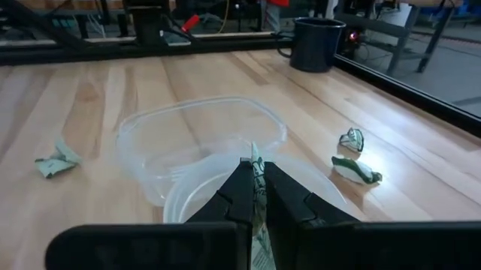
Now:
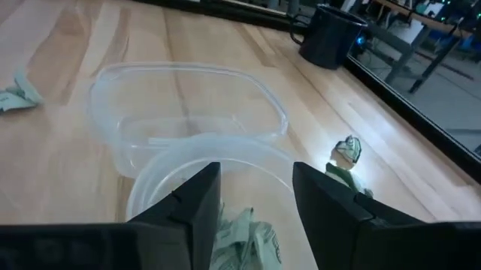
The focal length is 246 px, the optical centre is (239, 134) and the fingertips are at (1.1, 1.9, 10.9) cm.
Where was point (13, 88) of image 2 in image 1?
[55, 155]
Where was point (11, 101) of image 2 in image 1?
[56, 166]
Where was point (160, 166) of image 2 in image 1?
[182, 188]
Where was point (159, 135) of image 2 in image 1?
[178, 164]
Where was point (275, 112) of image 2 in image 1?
[273, 123]
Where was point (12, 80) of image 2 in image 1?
[54, 148]
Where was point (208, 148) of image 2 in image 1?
[219, 166]
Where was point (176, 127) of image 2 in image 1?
[191, 155]
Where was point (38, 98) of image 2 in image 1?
[76, 158]
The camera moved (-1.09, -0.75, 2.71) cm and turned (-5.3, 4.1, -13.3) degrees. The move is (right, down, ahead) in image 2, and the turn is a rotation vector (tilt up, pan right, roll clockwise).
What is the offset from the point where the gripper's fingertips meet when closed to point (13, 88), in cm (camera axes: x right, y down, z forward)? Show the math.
In image 1: (55, 155)
Lens distortion: small
With the camera's turn undone = (55, 155) rotated by (5.3, -4.1, 13.3) degrees = (28, 85)
Disparity in x = 28 - 13 = 15 px
Pixels from centre = 28 - 239 = -211 px
Depth = (focal length · move right - pixels from centre · move ahead) / disparity = (246 · (-1.09) - (-211) · 2.71) / 15 = (-268.14 - (-571.81)) / 15 = 303.67 / 15 = 20.2 cm
Right of the camera ≈ -18.8 cm
Down from the camera ≈ -3.8 cm
From the fingertips = (right, down, depth) - fingertips = (-18.8, -3.8, 20.2) - (1.1, 1.9, 10.9) = (-19.9, -5.7, 9.3) cm
If I closed now, would that point be between the fingertips? no
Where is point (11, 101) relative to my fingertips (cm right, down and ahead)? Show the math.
In image 1: (56, 166)
Lens distortion: small
With the camera's turn undone = (56, 166) rotated by (5.3, -4.1, 13.3) degrees = (27, 97)
Disparity in x = 27 - 11 = 16 px
Pixels from centre = 27 - 239 = -212 px
Depth = (focal length · move right - pixels from centre · move ahead) / disparity = (246 · (-1.09) - (-212) · 2.71) / 16 = (-268.14 - (-574.52)) / 16 = 306.38 / 16 = 19.1 cm
Right of the camera ≈ -18.0 cm
Down from the camera ≈ -2.6 cm
From the fingertips = (right, down, depth) - fingertips = (-18.0, -2.6, 19.1) - (1.1, 1.9, 10.9) = (-19.1, -4.5, 8.2) cm
If I closed now, would that point be between the fingertips? no
